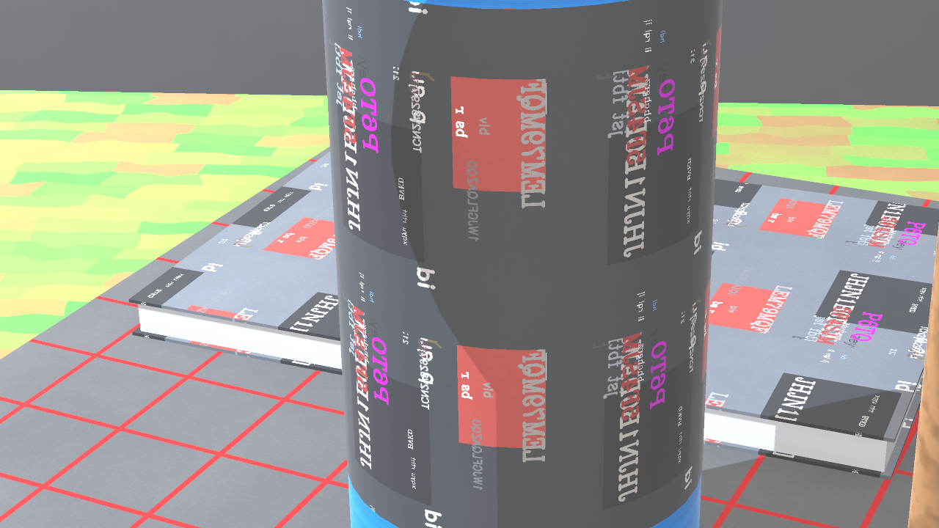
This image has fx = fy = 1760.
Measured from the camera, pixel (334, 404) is 0.483 m away.
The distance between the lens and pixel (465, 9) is 0.300 m.
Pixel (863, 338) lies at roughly 0.487 m from the camera.
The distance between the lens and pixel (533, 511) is 0.340 m.
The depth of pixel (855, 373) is 0.469 m.
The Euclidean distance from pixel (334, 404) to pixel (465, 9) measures 0.203 m.
